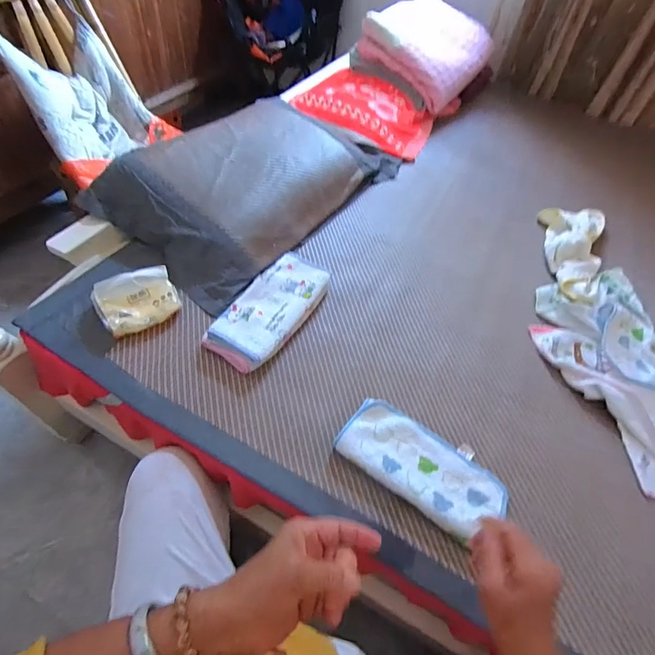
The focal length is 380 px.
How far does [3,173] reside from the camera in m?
1.206

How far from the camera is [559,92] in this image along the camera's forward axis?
1.536 m

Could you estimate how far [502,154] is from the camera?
48.41 inches

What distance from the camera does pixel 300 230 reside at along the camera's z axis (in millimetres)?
838

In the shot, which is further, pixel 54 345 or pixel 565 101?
pixel 565 101

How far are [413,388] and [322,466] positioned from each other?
0.730 ft

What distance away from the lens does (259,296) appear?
70.7cm

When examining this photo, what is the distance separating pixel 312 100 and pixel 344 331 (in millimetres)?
827

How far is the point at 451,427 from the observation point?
0.644m

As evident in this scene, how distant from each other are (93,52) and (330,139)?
86.7 centimetres

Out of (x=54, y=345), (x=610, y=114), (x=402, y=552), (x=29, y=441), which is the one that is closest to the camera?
(x=402, y=552)

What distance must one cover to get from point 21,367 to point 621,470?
1.061m

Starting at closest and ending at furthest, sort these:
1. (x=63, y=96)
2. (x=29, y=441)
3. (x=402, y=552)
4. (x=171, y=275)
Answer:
(x=402, y=552), (x=171, y=275), (x=29, y=441), (x=63, y=96)

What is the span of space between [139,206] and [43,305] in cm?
25.5

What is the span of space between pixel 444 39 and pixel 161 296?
1329 millimetres

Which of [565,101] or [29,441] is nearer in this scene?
[29,441]

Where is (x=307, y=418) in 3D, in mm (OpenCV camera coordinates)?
(-33, 148, 617)

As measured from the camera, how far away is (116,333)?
2.086 ft

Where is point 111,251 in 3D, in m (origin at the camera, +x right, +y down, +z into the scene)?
(-0.436, -0.154, 0.763)

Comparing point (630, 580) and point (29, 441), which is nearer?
point (630, 580)

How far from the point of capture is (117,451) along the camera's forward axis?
914mm

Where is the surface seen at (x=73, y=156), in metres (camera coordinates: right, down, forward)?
(-0.749, -0.503, 1.112)

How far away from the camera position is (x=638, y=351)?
73.8 centimetres
